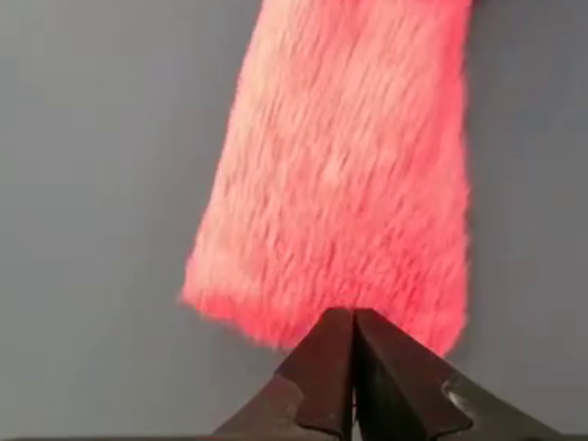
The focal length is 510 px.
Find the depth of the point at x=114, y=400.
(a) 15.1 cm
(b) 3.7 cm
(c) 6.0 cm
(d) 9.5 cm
(a)
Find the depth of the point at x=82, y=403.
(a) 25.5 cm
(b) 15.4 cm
(b)
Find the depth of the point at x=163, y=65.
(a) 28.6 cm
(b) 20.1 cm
(b)
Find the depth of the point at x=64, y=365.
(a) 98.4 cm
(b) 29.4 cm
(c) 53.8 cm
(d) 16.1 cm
(d)
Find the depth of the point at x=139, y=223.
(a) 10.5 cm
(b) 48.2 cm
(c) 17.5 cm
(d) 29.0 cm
(c)
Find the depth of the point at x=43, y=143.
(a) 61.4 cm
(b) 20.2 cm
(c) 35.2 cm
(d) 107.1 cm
(b)
